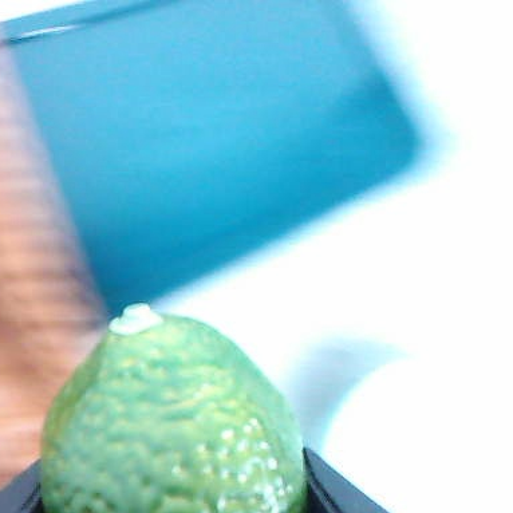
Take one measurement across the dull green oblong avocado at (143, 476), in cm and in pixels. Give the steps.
Actual span: about 4.1 cm
Edges: (42, 483), (303, 467)
Span in the image = sqrt((303 - 42)^2 + (483 - 467)^2) = 261 px
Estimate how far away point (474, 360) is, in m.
0.36
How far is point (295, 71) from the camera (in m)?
0.36
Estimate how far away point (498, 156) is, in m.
0.40
